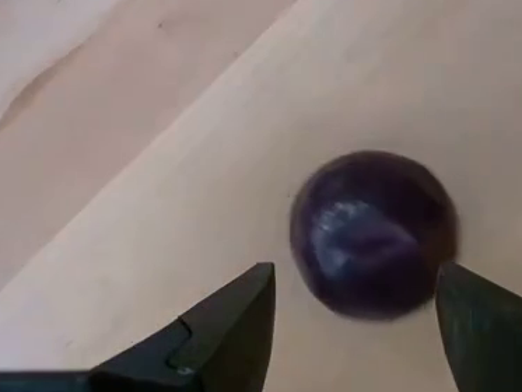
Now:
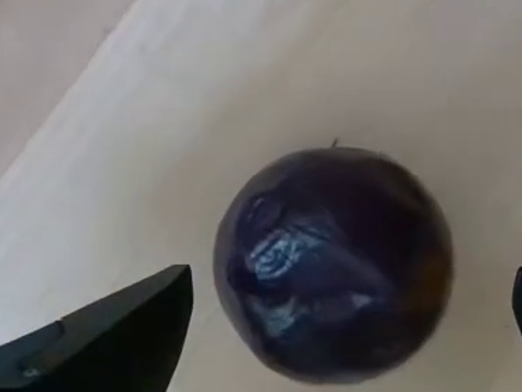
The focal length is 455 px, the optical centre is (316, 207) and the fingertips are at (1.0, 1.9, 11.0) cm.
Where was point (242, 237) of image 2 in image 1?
[314, 203]
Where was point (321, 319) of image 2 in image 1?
[362, 263]
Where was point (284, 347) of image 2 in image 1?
[333, 282]
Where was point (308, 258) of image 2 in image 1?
[359, 220]
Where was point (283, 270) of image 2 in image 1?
[340, 227]
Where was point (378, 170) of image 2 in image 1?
[414, 168]
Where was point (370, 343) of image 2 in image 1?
[391, 286]
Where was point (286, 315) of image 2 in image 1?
[338, 258]
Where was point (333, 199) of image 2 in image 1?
[381, 183]
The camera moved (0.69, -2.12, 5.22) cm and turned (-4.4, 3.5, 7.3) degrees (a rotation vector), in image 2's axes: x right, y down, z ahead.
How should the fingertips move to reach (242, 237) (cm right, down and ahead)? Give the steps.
In image 1: (314, 203)
Lens distortion: small
With the camera's turn undone = (314, 203) rotated by (4.4, -3.5, -7.3) degrees = (283, 170)
Disparity in y = 170 - 237 = -67 px
Pixels from centre = 170 - 207 = -37 px
Depth = (focal length · move down - pixels from centre · move ahead) / disparity = (455 · (-2.12) - (-37) · 5.22) / (-67) = (-964.6 - (-193.14)) / (-67) = -771.46 / (-67) = 11.5 cm
Right of the camera = (x - centre x) · depth / focal length = (242 - 316) · 11.5 / 455 = -1.9 cm
Down from the camera = (y - centre y) · depth / focal length = (237 - 207) · 11.5 / 455 = 0.8 cm
From the fingertips = (right, down, depth) - fingertips = (-1.9, 0.8, 11.5) - (1.0, 1.9, 11.0) = (-2.9, -1.1, 0.5) cm
Is that point where the fingertips would close? maybe
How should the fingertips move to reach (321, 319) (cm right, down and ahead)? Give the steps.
In image 1: (362, 263)
Lens distortion: small
With the camera's turn undone = (362, 263) rotated by (4.4, -3.5, -7.3) degrees = (338, 223)
Disparity in y = 223 - 319 = -96 px
Pixels from centre = 223 - 207 = 16 px
Depth = (focal length · move down - pixels from centre · move ahead) / disparity = (455 · (-2.12) - 16 · 5.22) / (-96) = (-964.6 - 83.52) / (-96) = -1048.12 / (-96) = 10.9 cm
Right of the camera = (x - centre x) · depth / focal length = (321 - 316) · 10.9 / 455 = 0.1 cm
Down from the camera = (y - centre y) · depth / focal length = (319 - 207) · 10.9 / 455 = 2.7 cm
From the fingertips = (right, down, depth) - fingertips = (0.1, 2.7, 10.9) - (1.0, 1.9, 11.0) = (-0.9, 0.8, -0.1) cm
Is that point where the fingertips would close? yes
